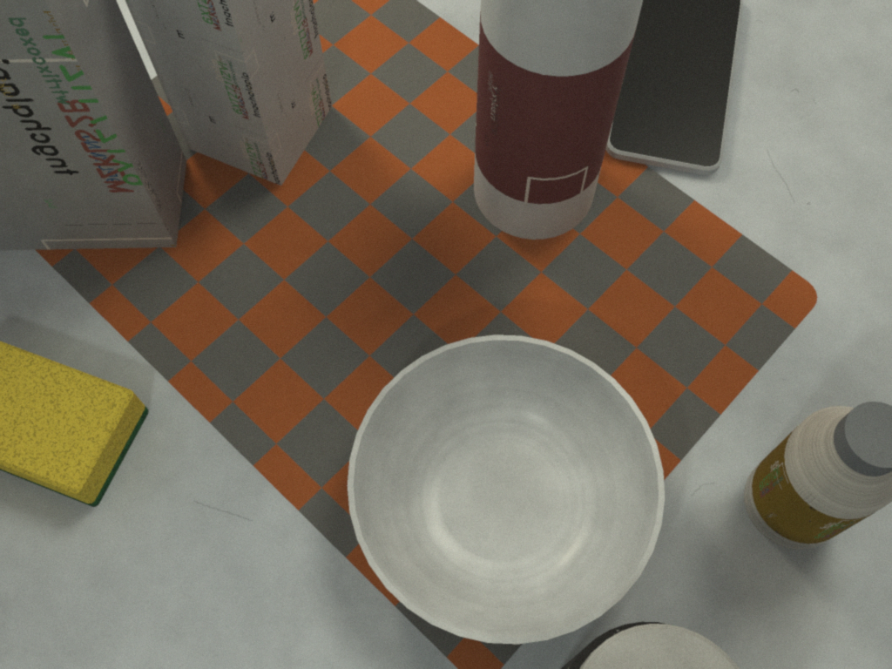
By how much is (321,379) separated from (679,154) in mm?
265

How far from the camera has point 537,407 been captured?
0.515 metres

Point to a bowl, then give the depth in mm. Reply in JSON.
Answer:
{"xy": [506, 489], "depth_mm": 504}

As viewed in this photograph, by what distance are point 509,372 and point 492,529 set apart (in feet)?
0.278

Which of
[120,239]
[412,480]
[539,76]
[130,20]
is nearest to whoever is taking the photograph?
[539,76]

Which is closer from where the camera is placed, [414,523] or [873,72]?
[414,523]

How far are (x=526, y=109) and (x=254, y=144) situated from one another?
18.1cm

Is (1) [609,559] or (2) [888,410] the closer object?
(2) [888,410]

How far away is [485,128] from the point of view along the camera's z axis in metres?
0.506

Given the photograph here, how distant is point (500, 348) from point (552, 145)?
110 mm

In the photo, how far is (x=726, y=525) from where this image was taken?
0.500m

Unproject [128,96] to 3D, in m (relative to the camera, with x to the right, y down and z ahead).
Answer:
(-0.167, -0.125, 0.489)

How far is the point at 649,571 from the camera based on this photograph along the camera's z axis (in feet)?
1.607

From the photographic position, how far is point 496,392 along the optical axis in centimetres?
51.5

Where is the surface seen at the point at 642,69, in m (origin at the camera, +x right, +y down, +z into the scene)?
(0.130, -0.176, 0.618)

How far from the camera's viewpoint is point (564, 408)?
510 millimetres

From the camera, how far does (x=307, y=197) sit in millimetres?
587

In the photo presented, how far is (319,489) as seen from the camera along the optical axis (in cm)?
50.9
